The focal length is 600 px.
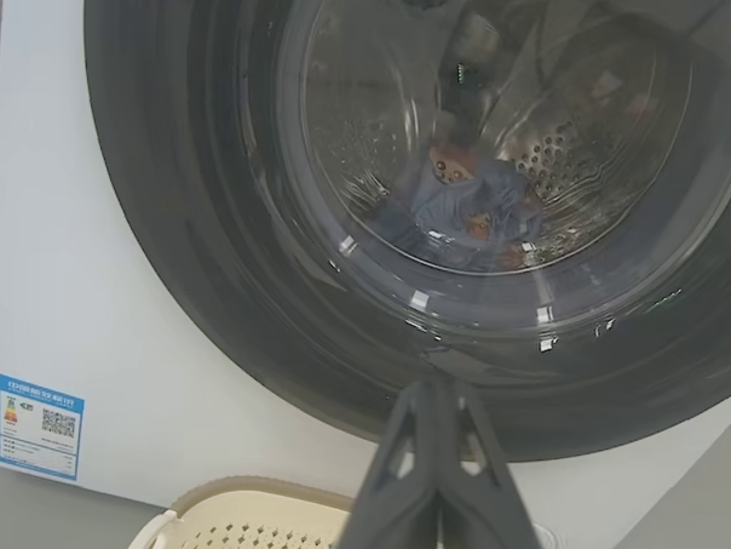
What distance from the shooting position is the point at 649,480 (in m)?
0.489

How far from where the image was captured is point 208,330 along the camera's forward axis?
398mm

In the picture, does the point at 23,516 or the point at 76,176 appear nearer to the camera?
the point at 76,176

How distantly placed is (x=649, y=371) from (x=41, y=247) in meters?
0.420

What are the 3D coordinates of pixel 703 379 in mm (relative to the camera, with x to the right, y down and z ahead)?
(230, 72, 369)

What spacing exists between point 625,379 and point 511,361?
79 mm

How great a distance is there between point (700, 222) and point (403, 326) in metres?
0.208

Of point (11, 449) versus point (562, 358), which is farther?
point (11, 449)

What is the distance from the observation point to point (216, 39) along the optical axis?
33.3cm

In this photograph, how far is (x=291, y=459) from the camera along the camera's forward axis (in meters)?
0.508

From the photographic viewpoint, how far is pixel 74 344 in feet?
1.535

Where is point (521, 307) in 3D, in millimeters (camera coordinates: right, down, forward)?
(115, 25, 421)

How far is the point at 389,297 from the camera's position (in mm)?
407

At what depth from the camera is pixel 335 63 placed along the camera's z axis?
369 mm

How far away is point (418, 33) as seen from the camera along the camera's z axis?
0.370 metres

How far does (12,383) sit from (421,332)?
1.075 feet

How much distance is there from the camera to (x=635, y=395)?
1.251 ft

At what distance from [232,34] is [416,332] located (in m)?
0.214

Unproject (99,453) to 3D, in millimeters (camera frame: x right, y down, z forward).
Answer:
(-222, 153, 528)

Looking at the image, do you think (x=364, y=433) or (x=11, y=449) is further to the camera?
(x=11, y=449)

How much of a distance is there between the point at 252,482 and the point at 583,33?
0.399 m
